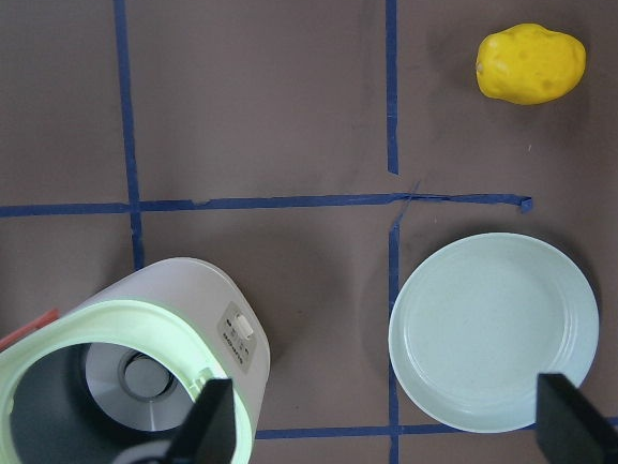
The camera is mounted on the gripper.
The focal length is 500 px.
Query: Question for the scene: gripper goes 36 centimeters ahead in its facing direction — is the small white button seen at (244, 327) still beyond it? Write 1 for yes and 0 for no.
Result: 0
Query: Horizontal alignment with the small white button seen at (244, 327) requires moving which way, left or right?
Result: left
